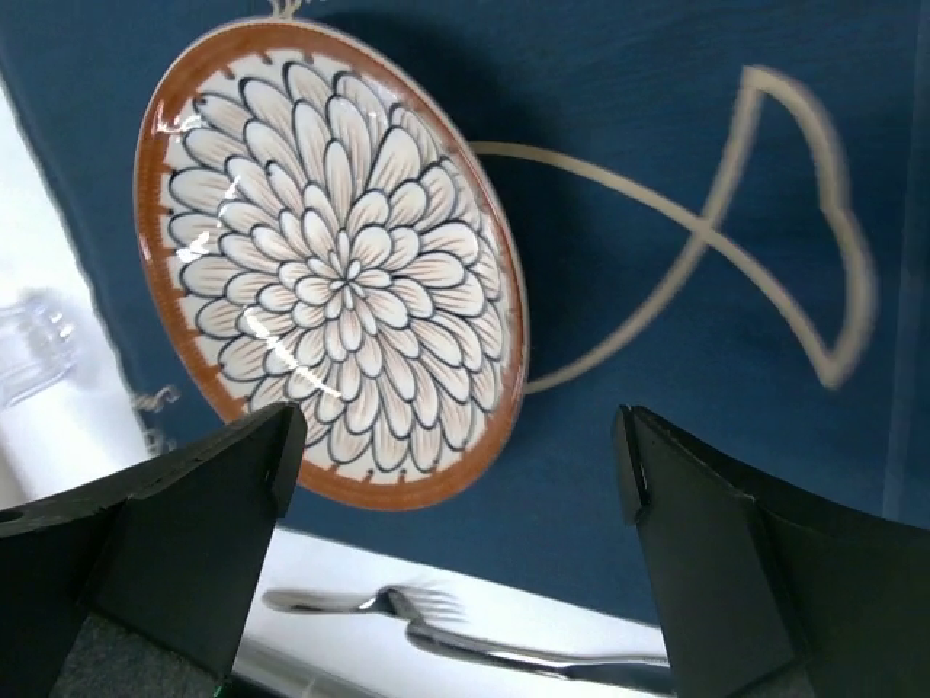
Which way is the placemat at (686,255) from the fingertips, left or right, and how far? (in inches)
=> Looks like 3.0 in right.
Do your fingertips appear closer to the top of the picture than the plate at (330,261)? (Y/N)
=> N.
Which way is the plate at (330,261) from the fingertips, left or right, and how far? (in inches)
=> Looks like 2.4 in left.
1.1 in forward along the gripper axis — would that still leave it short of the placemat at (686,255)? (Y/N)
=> Y
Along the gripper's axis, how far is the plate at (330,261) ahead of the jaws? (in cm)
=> Close to 11.4 cm.
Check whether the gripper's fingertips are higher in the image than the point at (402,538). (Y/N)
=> Y.
